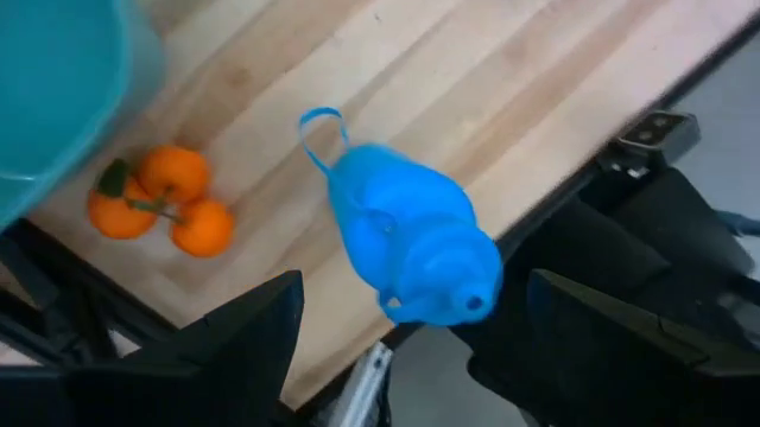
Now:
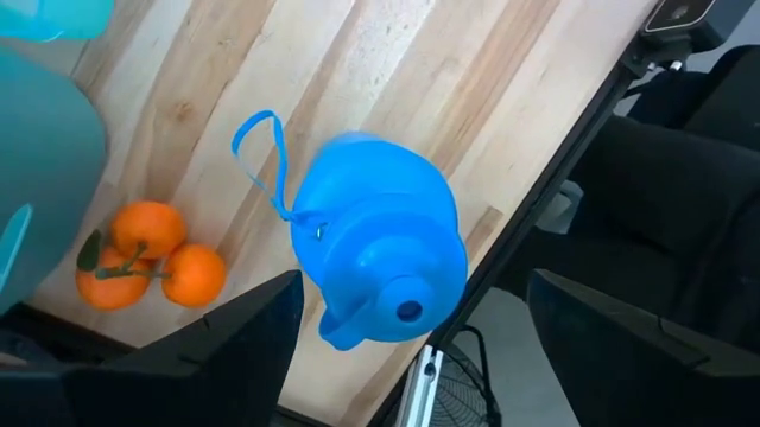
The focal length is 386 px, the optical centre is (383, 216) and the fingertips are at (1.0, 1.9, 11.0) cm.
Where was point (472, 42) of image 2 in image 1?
[496, 102]
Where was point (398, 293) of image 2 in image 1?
[467, 290]
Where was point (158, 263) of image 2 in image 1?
[170, 205]
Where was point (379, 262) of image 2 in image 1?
[448, 265]
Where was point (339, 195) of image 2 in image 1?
[395, 202]
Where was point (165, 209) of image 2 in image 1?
[198, 160]
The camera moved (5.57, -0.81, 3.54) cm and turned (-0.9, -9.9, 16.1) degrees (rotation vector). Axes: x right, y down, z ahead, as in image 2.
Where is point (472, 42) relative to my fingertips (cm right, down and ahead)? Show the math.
Match in image 1: (496, 102)
Lens distortion: small
With the camera's turn undone = (496, 102) rotated by (0.9, 9.9, -16.1) degrees = (532, 50)
Parallax in x = 532 − 472 = 60 px
Pixels from centre = 532 − 383 = 149 px
Depth = (focal length × move right − pixels from centre × move ahead) / parallax = (386 × 5.57 − 149 × 3.54) / 60 = (2150.02 − 527.46) / 60 = 1622.56 / 60 = 27.0 cm
Right of the camera = (x − centre x) × depth / focal length = (472 − 383) × 27.0 / 386 = 6.2 cm
Down from the camera = (y − centre y) × depth / focal length = (42 − 216) × 27.0 / 386 = -12.2 cm
Offset = (right, down, depth) − fingertips = (6.2, -12.2, 27.0) − (1.0, 1.9, 11.0) = (5.2, -14.1, 16.0) cm
Between the fingers? no
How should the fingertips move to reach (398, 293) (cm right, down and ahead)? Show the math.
Match in image 1: (467, 290)
Lens distortion: small
With the camera's turn undone = (467, 290) rotated by (0.9, 9.9, -16.1) degrees = (557, 251)
Parallax in x = 557 − 398 = 159 px
Pixels from centre = 557 − 383 = 174 px
Depth = (focal length × move right − pixels from centre × move ahead) / parallax = (386 × 5.57 − 174 × 3.54) / 159 = (2150.02 − 615.96) / 159 = 1534.06 / 159 = 9.6 cm
Right of the camera = (x − centre x) × depth / focal length = (398 − 383) × 9.6 / 386 = 0.4 cm
Down from the camera = (y − centre y) × depth / focal length = (293 − 216) × 9.6 / 386 = 1.9 cm
Offset = (right, down, depth) − fingertips = (0.4, 1.9, 9.6) − (1.0, 1.9, 11.0) = (-0.6, 0.0, -1.4) cm
Between the fingers? yes
